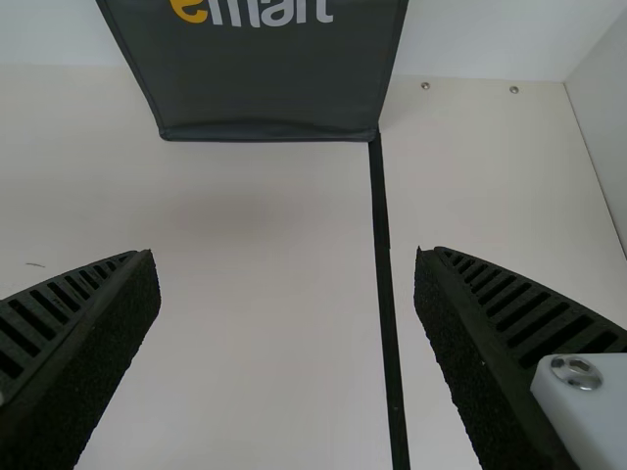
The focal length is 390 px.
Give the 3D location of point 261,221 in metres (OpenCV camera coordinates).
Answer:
(-0.066, -0.016, 0.479)

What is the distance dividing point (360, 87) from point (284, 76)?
0.090 metres

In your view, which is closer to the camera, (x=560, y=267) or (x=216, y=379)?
(x=216, y=379)

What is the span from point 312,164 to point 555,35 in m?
0.387

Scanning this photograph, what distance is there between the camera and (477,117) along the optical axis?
567mm

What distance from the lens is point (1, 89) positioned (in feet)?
1.809

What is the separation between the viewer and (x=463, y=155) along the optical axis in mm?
537

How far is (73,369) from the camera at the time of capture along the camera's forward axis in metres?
0.073

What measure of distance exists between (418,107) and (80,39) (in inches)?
19.41

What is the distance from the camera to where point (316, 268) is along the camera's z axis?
45.6cm

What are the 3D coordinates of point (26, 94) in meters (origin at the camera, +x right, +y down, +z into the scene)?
(-0.415, -0.203, 0.550)

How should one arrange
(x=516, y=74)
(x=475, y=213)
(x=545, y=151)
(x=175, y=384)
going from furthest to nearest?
(x=516, y=74) > (x=545, y=151) > (x=475, y=213) > (x=175, y=384)

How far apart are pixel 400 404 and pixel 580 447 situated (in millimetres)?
377

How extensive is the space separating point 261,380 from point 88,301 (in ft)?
1.127

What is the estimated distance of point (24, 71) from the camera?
22.32 inches

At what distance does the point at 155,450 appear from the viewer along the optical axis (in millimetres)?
370

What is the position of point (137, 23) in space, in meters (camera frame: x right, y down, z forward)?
(-0.172, -0.205, 0.370)

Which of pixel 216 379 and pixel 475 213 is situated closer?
pixel 216 379

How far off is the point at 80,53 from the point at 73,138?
0.140 m

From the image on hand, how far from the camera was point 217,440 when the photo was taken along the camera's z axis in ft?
1.236

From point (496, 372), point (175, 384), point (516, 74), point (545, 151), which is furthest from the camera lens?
point (516, 74)

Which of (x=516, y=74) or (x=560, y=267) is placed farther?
(x=516, y=74)

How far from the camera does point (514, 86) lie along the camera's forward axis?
23.50 inches
